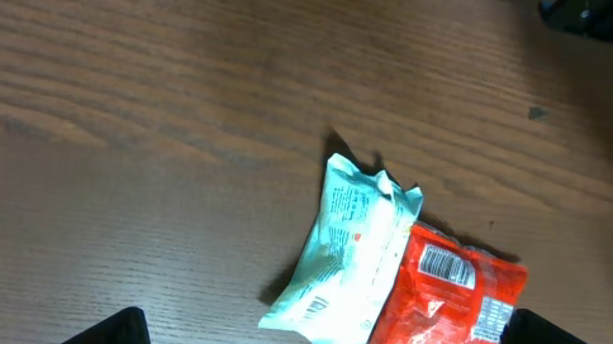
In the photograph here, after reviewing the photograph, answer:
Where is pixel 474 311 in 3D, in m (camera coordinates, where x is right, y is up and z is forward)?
(0.119, -0.099, 0.284)

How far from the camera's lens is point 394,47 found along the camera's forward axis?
0.307 m

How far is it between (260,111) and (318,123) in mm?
42

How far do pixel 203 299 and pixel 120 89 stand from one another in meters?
0.151

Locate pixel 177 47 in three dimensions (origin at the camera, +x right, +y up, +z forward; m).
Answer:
(-0.085, 0.083, 0.280)

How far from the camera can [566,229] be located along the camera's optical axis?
0.338m

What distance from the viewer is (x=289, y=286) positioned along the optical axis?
0.284 meters

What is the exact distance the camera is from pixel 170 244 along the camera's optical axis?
281 millimetres

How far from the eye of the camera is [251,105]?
0.949 ft

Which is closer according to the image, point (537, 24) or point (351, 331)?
point (351, 331)

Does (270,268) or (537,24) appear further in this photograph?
(537,24)

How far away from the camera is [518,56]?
0.326 metres

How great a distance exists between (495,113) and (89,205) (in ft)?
1.000

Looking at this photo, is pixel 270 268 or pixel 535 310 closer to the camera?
pixel 270 268

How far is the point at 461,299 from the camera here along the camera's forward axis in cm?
28.3

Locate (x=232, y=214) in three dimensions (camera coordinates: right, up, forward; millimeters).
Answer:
(-51, -30, 288)

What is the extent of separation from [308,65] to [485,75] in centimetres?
14.2

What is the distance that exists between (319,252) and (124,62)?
7.09 inches

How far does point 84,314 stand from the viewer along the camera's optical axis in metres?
0.272

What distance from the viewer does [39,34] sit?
0.265 meters

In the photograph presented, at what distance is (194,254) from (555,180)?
294mm
